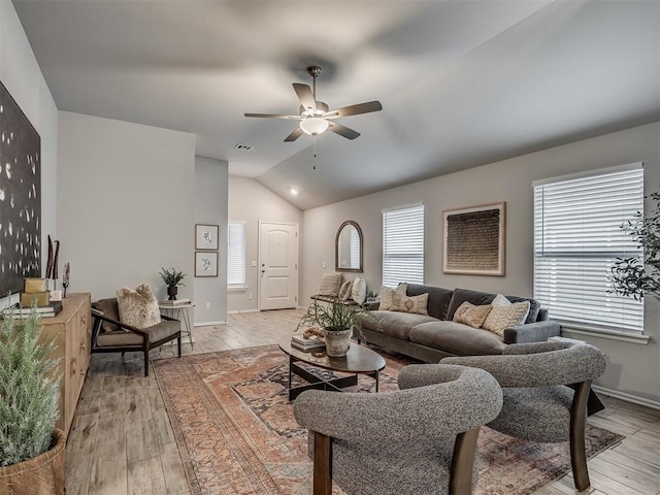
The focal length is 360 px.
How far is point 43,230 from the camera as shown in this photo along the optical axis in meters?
3.72

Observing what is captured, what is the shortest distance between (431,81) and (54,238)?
15.1 ft

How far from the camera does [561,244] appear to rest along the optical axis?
12.7ft

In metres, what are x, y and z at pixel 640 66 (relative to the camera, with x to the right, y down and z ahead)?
(2.37, -1.38, 2.76)

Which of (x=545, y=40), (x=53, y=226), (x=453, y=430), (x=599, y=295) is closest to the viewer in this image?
(x=453, y=430)

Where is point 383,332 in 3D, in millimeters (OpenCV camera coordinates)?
(693, 1110, 4711)

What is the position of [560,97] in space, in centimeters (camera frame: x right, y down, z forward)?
(209, -136, 327)

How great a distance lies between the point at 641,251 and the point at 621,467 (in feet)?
6.29

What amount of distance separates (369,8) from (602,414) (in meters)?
3.69

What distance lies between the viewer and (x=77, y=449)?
2414mm

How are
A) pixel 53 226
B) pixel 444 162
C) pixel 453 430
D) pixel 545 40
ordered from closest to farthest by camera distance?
pixel 453 430 < pixel 545 40 < pixel 53 226 < pixel 444 162

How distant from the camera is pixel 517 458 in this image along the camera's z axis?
234cm

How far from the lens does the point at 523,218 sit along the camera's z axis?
4.27 metres

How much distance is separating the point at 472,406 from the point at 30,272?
3.43 meters

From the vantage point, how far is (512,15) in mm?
2604

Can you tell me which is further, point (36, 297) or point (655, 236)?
point (655, 236)

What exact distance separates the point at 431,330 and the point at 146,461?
2.90 m

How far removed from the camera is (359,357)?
117 inches

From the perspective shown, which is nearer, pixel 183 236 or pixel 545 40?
pixel 545 40

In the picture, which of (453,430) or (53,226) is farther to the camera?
(53,226)

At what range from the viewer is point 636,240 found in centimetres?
311

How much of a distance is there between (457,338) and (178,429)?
2.68m

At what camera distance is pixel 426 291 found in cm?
510
